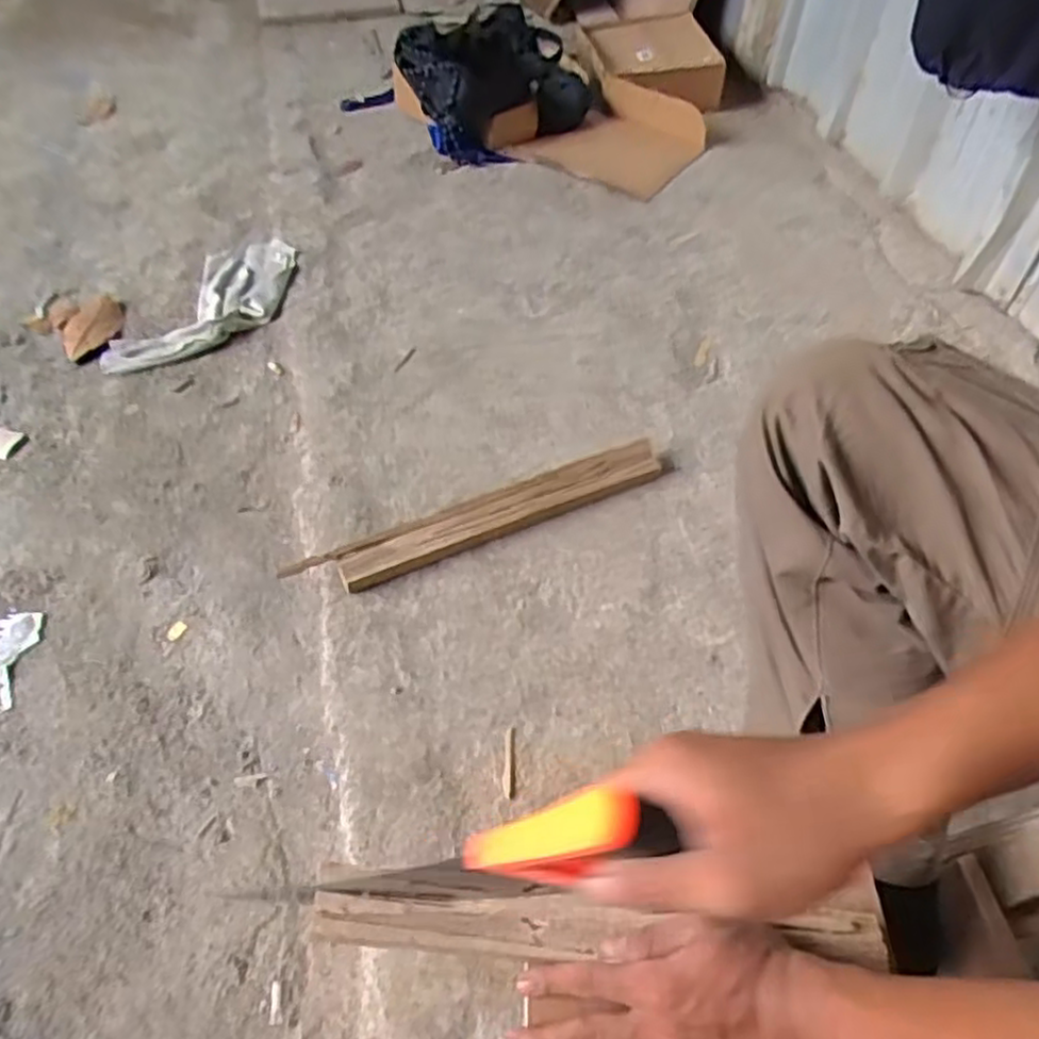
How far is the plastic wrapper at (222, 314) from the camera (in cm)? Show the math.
Edges: (99, 357), (297, 263)
Real size ≈ 34.9 cm
Apparent size = sqrt((297 - 99)^2 + (357 - 263)^2) = 219 px
Focal length ≈ 770 px
Depth = focal length * real size / apparent size = 770 * 34.9 / 219 = 122.7 cm
